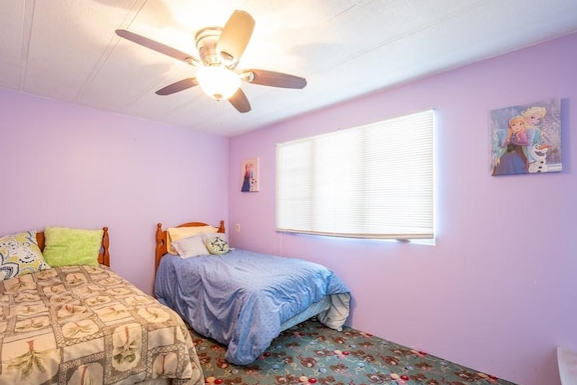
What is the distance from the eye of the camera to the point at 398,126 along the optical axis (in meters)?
2.47

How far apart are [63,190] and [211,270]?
5.67 ft

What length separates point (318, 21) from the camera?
1.58 m

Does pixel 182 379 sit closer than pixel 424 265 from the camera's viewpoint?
Yes

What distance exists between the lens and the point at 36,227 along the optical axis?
2564mm

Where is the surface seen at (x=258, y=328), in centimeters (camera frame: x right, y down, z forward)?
(-23, 100, 198)

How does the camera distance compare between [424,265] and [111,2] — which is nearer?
[111,2]

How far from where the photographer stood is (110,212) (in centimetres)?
301

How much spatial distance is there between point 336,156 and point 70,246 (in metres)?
2.80

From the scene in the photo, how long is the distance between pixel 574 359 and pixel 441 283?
78cm

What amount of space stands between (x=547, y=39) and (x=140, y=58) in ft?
9.02

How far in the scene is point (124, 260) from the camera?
310 centimetres

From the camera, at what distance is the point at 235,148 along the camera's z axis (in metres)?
4.10

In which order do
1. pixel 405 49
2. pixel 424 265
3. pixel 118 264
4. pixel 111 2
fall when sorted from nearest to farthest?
1. pixel 111 2
2. pixel 405 49
3. pixel 424 265
4. pixel 118 264

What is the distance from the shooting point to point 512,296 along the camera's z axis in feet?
6.25

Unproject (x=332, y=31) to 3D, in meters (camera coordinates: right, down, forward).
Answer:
(0.27, -0.98, 1.67)

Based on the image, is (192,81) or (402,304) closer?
(192,81)

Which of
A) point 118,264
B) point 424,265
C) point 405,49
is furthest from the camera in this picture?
point 118,264

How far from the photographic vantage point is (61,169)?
2710 mm

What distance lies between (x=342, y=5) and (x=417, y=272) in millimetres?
2057

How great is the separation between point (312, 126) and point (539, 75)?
1898 mm

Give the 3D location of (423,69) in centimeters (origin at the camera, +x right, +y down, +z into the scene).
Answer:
(107, -97, 218)

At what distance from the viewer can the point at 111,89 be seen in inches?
96.7
